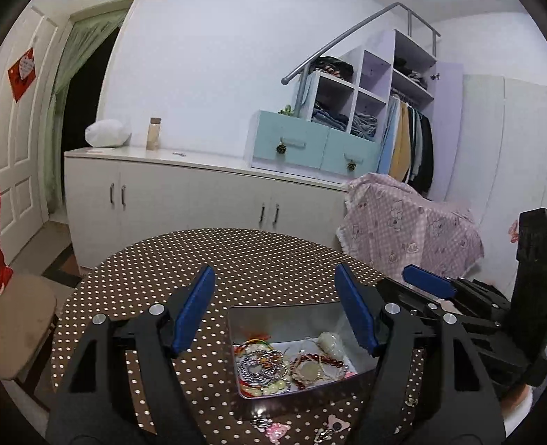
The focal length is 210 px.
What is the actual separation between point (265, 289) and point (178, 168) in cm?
74.1

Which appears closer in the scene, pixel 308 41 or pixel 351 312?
pixel 351 312

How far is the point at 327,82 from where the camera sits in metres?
0.98

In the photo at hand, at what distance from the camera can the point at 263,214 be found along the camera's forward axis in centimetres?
101.0

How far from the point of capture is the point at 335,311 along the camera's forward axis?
21.8 cm

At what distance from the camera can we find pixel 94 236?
2.805 ft

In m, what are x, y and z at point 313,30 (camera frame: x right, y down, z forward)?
(0.280, -1.340, 1.043)

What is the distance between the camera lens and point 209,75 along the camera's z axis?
107.1 centimetres

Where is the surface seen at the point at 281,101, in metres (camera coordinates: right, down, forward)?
(0.050, -0.774, 1.231)

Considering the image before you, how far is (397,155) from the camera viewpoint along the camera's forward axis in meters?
1.06

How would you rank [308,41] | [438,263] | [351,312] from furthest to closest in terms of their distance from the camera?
1. [308,41]
2. [438,263]
3. [351,312]

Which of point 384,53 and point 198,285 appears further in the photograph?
point 384,53

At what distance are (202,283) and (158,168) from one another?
2.962 feet

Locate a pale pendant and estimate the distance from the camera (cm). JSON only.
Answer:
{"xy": [329, 341], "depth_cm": 22.1}

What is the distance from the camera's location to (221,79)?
3.609ft

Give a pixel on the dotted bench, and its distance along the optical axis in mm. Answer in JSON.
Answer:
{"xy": [256, 260], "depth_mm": 384}

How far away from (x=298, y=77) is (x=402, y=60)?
2.608 ft

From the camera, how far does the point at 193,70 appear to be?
1.04 metres

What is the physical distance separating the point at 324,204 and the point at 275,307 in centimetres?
92.1
